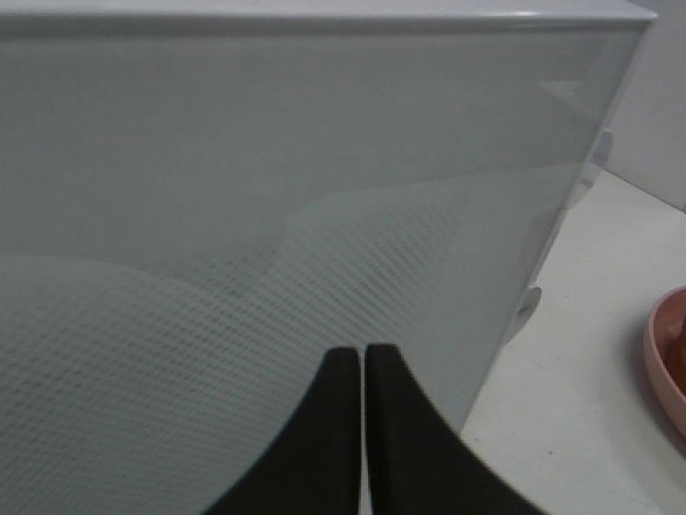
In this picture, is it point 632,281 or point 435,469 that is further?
point 632,281

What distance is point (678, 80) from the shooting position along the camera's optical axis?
0.611m

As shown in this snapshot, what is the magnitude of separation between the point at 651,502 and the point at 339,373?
0.325 m

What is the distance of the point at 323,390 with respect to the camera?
0.325 ft

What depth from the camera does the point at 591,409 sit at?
403 mm

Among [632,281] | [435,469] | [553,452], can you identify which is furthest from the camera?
[632,281]

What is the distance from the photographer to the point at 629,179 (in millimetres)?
681

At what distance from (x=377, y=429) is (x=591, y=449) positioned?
330mm

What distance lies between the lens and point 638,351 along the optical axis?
458 millimetres

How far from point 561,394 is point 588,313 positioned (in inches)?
4.01

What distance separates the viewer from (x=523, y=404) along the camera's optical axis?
395mm

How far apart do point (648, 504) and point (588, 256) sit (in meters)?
0.250

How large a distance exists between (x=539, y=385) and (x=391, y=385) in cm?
34.1

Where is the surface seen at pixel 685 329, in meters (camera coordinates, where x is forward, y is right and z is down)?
(0.445, 0.251, 0.053)

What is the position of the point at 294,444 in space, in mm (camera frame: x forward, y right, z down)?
(84, -7, 25)

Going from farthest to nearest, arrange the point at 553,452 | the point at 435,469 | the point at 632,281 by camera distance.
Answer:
the point at 632,281
the point at 553,452
the point at 435,469

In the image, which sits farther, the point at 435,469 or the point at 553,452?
the point at 553,452

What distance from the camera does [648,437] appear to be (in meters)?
0.392

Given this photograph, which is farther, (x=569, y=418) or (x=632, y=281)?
(x=632, y=281)

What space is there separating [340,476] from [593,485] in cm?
32.8

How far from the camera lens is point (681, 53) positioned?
1.970 ft

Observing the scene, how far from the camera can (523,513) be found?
6.7cm

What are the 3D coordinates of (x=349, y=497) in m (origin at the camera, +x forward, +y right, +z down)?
(0.074, 0.001, 0.029)
